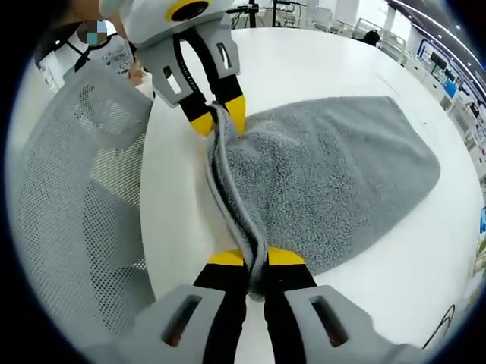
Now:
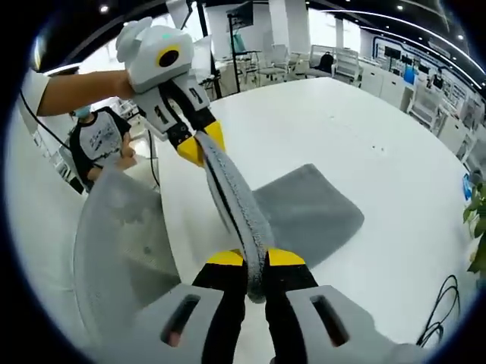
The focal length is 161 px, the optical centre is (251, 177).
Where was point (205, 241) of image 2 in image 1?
[196, 166]
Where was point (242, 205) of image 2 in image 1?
moved
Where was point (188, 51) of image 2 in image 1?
moved
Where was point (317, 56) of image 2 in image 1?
[363, 31]
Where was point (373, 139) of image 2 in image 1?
[422, 116]
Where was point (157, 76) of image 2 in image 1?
moved
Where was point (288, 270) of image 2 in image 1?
on the gripper
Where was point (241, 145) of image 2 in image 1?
[276, 62]
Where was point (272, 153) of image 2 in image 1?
[318, 78]
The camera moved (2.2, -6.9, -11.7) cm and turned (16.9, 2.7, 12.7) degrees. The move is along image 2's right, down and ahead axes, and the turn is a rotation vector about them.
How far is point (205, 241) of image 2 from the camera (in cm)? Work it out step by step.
Same point in image 1: (196, 166)
Lens distortion: too large to triangulate
Depth by eye: about 27.8 cm
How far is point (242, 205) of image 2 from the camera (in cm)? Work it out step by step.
Same point in image 1: it moved, so can't triangulate
Depth by eye: about 11.9 cm
